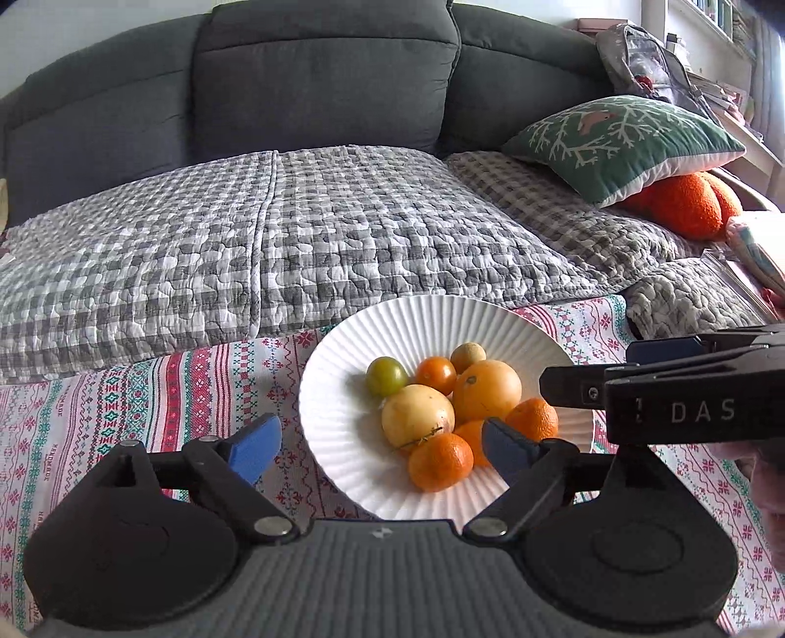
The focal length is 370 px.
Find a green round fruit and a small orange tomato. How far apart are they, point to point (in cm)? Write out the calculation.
Green round fruit: at (385, 375), depth ≈ 25.9 cm
Small orange tomato: at (434, 373), depth ≈ 26.4 cm
Gap in the image plane ≈ 3.6 cm
Depth gap = 26.4 − 25.9 = 0.5 cm
Straight-line distance = √(gap in the image plane² + depth gap²) = √(3.6² + 0.5²) = 3.6 cm
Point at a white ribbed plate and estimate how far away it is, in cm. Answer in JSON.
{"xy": [407, 329], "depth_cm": 30.8}
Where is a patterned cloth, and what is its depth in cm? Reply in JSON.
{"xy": [151, 390], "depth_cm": 27.2}
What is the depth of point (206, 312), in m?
0.305
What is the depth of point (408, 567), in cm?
5.1
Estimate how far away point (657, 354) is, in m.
0.151
